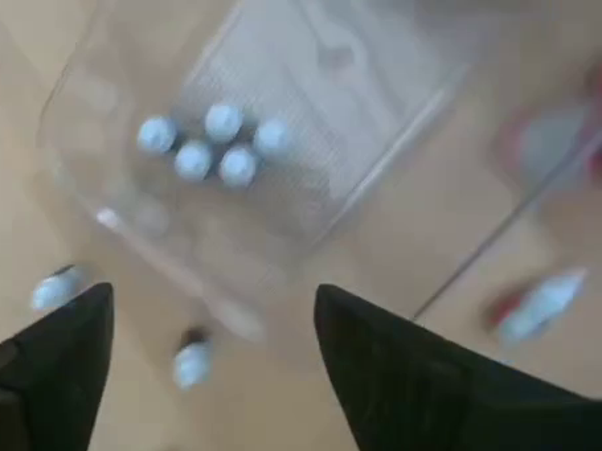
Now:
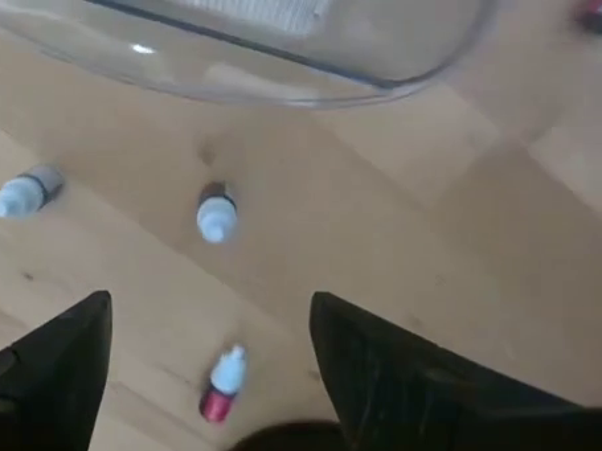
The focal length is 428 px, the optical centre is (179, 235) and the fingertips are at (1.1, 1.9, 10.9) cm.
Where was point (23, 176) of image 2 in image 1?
[57, 274]
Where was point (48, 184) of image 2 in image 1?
[74, 284]
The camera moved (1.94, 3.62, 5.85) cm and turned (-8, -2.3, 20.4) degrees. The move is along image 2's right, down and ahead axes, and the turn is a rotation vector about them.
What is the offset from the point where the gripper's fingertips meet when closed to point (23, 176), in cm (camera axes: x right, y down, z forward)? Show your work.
Same point in image 1: (57, 274)
Lens distortion: small
With the camera's turn undone = (57, 274) rotated by (8, 2.3, -20.4) degrees = (86, 252)
Parallax in y = 252 - 176 = 76 px
Pixels from centre = 252 - 235 = 17 px
Depth = (focal length * move down - pixels from centre * move ahead) / parallax = (428 * 3.62 - 17 * 5.85) / 76 = (1549.36 - 99.45) / 76 = 1449.91 / 76 = 19.1 cm
Right of the camera = (x - centre x) * depth / focal length = (23 - 179) * 19.1 / 428 = -7.0 cm
Down from the camera = (y - centre y) * depth / focal length = (176 - 235) * 19.1 / 428 = -2.6 cm
From the fingertips = (right, down, depth) - fingertips = (-7.0, -2.6, 19.1) - (1.1, 1.9, 10.9) = (-8.1, -4.5, 8.2) cm
Between the fingers? no
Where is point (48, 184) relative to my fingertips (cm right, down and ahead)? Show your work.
Same point in image 1: (74, 284)
Lens distortion: small
With the camera's turn undone = (74, 284) rotated by (8, 2.3, -20.4) degrees = (106, 255)
Parallax in y = 255 - 184 = 71 px
Pixels from centre = 255 - 235 = 20 px
Depth = (focal length * move down - pixels from centre * move ahead) / parallax = (428 * 3.62 - 20 * 5.85) / 71 = (1549.36 - 117) / 71 = 1432.36 / 71 = 20.2 cm
Right of the camera = (x - centre x) * depth / focal length = (48 - 179) * 20.2 / 428 = -6.2 cm
Down from the camera = (y - centre y) * depth / focal length = (184 - 235) * 20.2 / 428 = -2.4 cm
From the fingertips = (right, down, depth) - fingertips = (-6.2, -2.4, 20.2) - (1.1, 1.9, 10.9) = (-7.3, -4.3, 9.3) cm
Between the fingers? no
